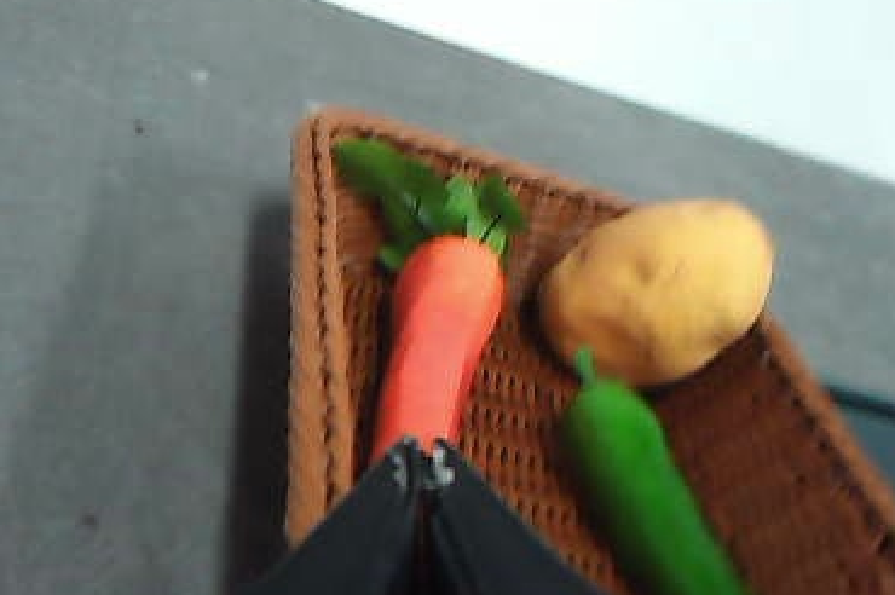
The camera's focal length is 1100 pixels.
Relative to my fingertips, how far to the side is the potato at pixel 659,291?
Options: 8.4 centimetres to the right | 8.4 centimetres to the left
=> 8.4 centimetres to the right
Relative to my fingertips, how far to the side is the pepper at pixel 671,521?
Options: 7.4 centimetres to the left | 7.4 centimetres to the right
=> 7.4 centimetres to the right
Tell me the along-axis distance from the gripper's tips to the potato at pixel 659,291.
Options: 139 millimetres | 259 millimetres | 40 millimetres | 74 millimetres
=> 259 millimetres
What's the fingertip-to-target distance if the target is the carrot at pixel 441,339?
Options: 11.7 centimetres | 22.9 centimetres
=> 22.9 centimetres
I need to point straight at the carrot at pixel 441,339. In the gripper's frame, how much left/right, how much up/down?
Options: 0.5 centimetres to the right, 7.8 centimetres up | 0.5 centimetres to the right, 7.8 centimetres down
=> 0.5 centimetres to the right, 7.8 centimetres down
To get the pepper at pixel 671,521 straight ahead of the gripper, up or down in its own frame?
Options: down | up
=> down
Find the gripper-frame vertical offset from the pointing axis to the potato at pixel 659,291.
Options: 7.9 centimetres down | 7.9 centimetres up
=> 7.9 centimetres down
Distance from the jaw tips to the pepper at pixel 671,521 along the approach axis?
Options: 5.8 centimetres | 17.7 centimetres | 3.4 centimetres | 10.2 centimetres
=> 17.7 centimetres
